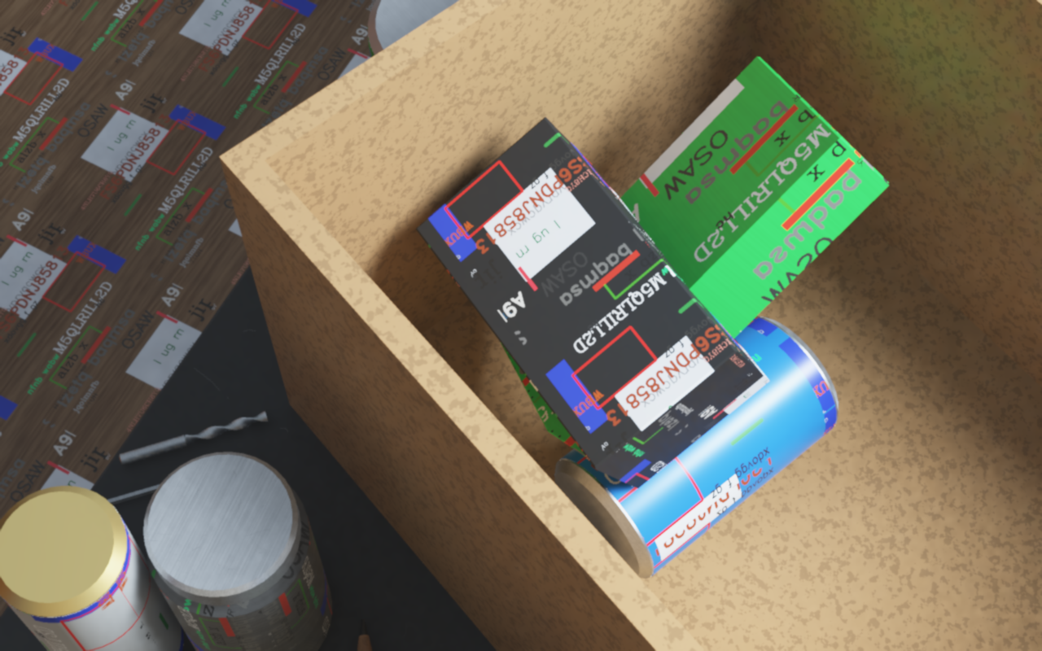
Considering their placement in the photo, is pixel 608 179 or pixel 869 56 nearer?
pixel 869 56

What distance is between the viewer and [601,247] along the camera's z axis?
2.237 feet

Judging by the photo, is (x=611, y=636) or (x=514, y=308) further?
(x=514, y=308)

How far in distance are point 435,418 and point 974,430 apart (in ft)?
1.08

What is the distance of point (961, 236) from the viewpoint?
0.80 meters

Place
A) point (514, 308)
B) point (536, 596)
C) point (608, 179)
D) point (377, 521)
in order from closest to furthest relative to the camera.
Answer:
point (536, 596), point (514, 308), point (377, 521), point (608, 179)

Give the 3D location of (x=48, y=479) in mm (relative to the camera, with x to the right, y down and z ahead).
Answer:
(-480, 157, 1697)

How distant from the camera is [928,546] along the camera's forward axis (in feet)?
2.55

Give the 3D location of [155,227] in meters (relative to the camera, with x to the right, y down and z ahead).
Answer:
(-0.401, -0.108, 1.834)

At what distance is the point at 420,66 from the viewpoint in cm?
64.4

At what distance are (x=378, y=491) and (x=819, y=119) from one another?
0.843 feet

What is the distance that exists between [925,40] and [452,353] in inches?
10.59

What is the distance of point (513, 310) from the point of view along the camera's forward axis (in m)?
0.69

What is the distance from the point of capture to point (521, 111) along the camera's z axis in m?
0.73

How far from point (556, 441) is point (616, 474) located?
0.388 ft

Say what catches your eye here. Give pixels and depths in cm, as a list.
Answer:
- jar [237,557]: 65.1 cm
- box [589,307]: 67.8 cm

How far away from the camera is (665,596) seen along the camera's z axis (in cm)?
76.7

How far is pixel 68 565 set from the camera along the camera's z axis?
63.5 cm
